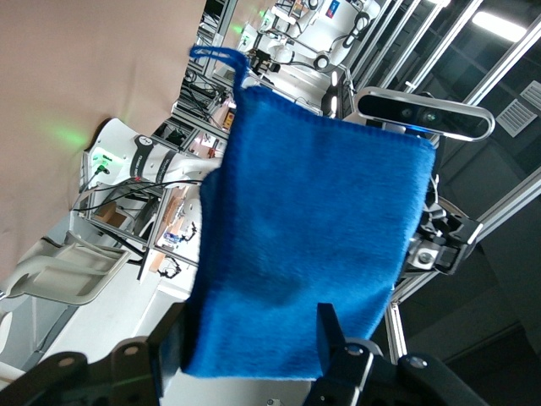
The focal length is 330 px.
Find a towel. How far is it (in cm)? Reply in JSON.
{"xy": [313, 228], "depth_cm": 17.5}
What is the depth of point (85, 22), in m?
0.631
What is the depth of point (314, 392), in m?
0.087
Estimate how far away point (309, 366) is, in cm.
18.0
